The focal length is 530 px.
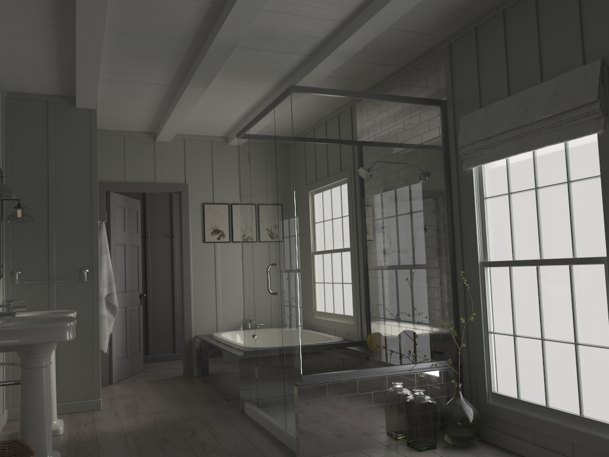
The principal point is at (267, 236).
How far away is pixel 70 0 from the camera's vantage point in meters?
3.08

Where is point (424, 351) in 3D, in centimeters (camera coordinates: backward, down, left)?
(-362, 79, -108)

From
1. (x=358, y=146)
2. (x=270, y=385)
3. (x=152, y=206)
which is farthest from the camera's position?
(x=152, y=206)

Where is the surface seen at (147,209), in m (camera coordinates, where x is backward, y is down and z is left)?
(-7.18, -0.37, 1.64)

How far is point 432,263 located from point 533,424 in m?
1.17

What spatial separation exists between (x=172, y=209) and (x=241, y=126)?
2041 mm

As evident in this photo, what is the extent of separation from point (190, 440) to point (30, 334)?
1.36 meters

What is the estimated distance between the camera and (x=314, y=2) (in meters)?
3.19

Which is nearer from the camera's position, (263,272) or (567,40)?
(567,40)

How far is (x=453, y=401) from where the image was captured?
3.38 meters

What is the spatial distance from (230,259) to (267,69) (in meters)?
2.57

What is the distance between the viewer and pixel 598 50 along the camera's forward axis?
2.69m

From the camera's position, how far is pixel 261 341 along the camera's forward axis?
4.01 meters

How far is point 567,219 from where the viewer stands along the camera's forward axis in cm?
293

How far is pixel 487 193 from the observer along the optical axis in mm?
3491

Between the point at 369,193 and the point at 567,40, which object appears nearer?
the point at 567,40

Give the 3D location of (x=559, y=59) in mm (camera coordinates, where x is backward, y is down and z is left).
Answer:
(-2911, -979, -1616)

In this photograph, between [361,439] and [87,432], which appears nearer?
[361,439]

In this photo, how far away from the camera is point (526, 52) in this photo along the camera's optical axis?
312 cm

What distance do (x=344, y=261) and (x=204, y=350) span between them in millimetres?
2627

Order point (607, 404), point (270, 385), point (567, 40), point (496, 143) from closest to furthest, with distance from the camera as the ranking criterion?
point (607, 404) < point (567, 40) < point (496, 143) < point (270, 385)

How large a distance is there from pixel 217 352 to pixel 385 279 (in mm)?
2153

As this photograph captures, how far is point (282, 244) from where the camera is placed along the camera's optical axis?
3584 mm
